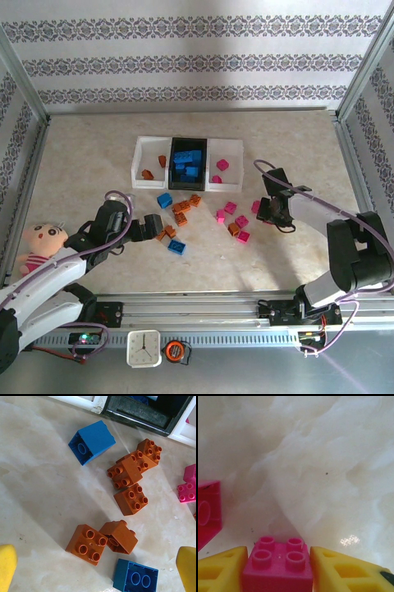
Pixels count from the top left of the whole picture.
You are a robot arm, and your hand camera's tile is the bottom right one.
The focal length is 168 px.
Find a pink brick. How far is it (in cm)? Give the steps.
Pixel: (279, 562)
Edges: (246, 564), (309, 564)
Size in pixels = 309 - 246 = 63 px
Actual size ≈ 3.1 cm
Depth = focal length * actual size / size in pixels = 168 * 3.1 / 63 = 8.3 cm
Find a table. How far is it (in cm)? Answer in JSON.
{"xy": [333, 452], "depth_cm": 9.2}
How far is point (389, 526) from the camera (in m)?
0.10
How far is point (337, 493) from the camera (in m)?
0.10
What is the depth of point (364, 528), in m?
0.10
